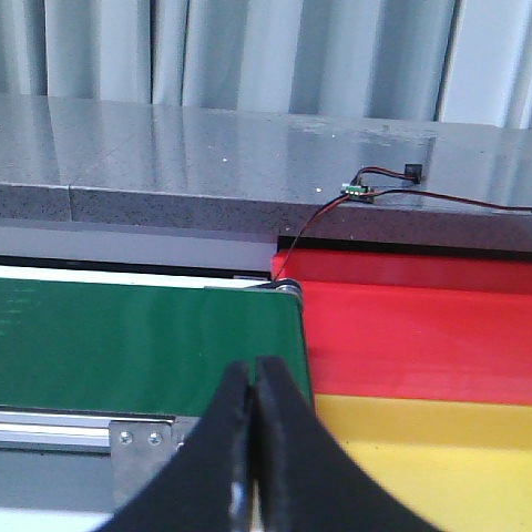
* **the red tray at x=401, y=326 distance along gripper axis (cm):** 36.7
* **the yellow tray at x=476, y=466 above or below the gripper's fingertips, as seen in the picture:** below
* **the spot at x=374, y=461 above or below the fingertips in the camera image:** below
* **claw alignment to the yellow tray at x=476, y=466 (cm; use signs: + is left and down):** [-14.4, +18.6]
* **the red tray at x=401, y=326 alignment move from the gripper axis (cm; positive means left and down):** [-14.0, +17.7]
